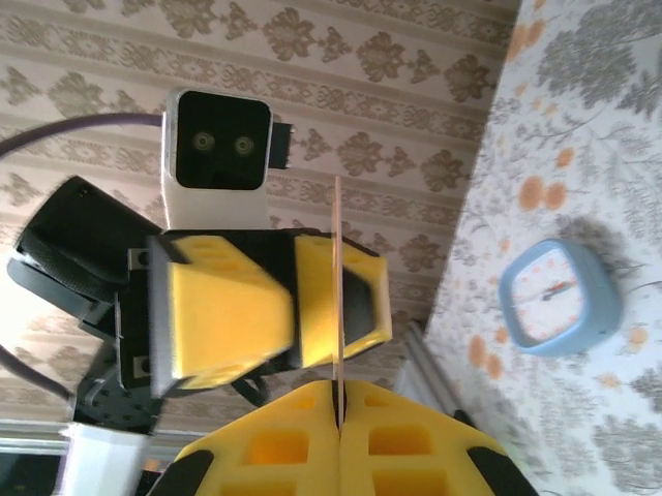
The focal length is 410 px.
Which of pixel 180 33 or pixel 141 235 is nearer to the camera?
pixel 141 235

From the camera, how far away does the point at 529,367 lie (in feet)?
1.34

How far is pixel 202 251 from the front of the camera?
0.13m

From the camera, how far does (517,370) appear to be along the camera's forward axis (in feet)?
1.39

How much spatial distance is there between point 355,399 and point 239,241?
4.57 inches

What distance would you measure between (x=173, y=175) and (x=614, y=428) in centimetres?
35.7

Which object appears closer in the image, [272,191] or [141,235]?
[141,235]

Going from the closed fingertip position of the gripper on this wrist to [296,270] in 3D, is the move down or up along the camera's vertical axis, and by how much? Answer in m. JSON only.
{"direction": "up", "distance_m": 0.026}

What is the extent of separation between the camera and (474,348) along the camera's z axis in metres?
0.51

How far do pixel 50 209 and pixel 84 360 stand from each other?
23.00 inches

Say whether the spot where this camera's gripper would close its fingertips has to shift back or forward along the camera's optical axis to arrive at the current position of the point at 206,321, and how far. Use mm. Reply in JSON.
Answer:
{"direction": "forward", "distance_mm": 19}

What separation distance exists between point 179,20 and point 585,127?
20.15 inches

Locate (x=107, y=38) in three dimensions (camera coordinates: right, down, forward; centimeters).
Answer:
(-30.3, -27.9, 53.3)

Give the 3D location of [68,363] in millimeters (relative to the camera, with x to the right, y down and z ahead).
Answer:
(-449, 196, 675)

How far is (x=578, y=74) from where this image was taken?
39.9 centimetres

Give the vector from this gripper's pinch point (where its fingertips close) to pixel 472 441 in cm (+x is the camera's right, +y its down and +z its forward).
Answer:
(2.1, -0.5, -3.0)

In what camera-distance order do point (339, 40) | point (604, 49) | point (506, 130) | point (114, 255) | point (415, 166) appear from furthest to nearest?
point (415, 166)
point (339, 40)
point (506, 130)
point (604, 49)
point (114, 255)

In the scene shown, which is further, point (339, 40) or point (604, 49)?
point (339, 40)

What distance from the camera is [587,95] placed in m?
0.38

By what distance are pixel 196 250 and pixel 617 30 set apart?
0.42 meters

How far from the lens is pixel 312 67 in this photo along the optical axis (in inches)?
22.75

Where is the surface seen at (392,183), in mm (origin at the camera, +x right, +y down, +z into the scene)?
(93, -102, 644)

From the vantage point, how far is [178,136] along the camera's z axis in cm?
16.8

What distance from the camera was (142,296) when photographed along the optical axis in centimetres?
17.0

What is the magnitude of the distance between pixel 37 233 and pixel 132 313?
0.09m

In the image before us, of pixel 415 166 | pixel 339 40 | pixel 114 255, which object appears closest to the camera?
pixel 114 255

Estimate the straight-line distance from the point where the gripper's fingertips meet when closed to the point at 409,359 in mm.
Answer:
644
